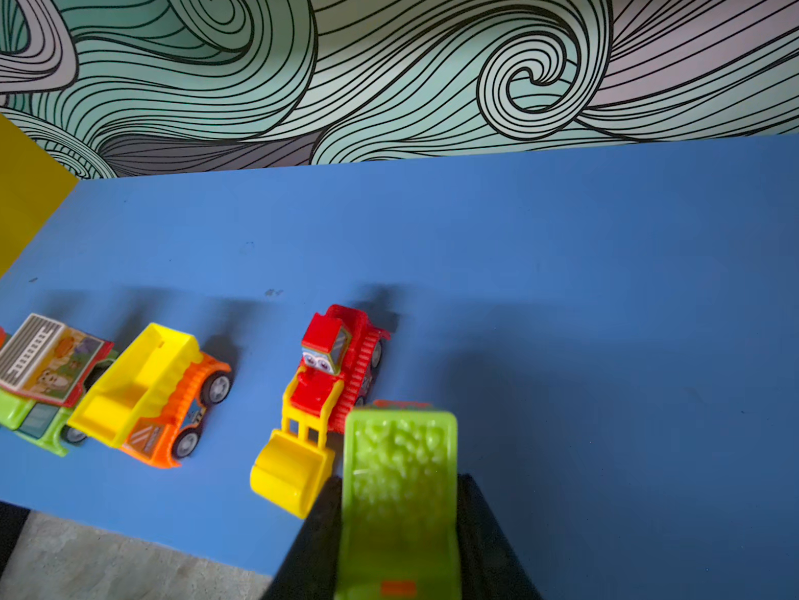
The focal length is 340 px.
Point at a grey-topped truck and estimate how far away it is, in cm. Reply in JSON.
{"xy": [44, 366], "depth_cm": 14.8}
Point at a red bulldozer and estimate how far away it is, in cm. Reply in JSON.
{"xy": [324, 376], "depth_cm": 13.1}
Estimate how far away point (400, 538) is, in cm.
7.2
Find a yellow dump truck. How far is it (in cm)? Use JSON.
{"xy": [150, 392], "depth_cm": 13.1}
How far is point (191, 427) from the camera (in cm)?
15.1
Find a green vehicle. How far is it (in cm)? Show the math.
Pixel: (399, 446)
Endpoints: (342, 507), (457, 507)
Size in pixels = 457 - 342 = 115 px
True size ≈ 2.5 cm
Depth = focal length · true size / size in pixels = 340 · 2.5 / 115 = 7.4 cm
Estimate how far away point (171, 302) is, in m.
0.191
